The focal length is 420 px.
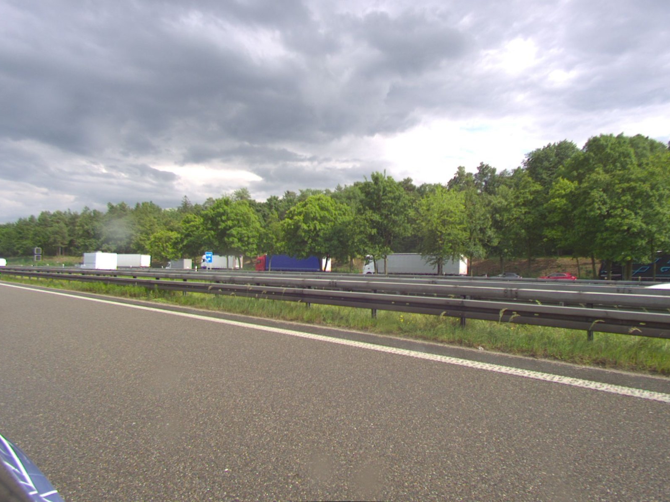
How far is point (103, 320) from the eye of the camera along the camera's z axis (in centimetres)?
1005

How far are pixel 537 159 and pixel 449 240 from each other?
43.3 metres

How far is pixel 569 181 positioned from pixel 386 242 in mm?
19373

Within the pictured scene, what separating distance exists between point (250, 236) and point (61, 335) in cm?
5309

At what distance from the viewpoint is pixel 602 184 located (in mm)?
29854

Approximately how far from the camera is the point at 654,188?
2823 cm

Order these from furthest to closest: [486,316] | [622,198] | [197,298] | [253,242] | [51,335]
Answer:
[253,242] > [622,198] > [197,298] > [51,335] > [486,316]

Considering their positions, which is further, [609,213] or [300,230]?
[300,230]

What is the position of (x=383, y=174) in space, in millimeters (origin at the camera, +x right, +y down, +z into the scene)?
(5502, -8462, 47174)

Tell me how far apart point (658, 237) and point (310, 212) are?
32.9 m

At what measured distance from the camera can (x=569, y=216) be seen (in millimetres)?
32636

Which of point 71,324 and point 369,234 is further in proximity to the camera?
point 369,234

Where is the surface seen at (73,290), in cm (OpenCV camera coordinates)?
(-1213, 179, 1972)

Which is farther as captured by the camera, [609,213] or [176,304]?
[609,213]

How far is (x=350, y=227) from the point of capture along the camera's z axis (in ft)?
153

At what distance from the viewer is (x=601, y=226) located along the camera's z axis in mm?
29305

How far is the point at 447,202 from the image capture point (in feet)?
132

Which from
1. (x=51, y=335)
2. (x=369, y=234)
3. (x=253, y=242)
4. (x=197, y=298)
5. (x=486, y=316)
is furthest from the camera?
(x=253, y=242)

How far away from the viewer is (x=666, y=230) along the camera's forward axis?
27175mm

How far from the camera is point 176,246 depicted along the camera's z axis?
2684 inches

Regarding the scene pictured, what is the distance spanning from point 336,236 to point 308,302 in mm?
41086

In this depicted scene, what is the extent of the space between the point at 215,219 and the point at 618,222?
4899 cm

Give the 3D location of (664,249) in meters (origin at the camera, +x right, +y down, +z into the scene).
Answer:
(23.67, -0.13, 29.39)
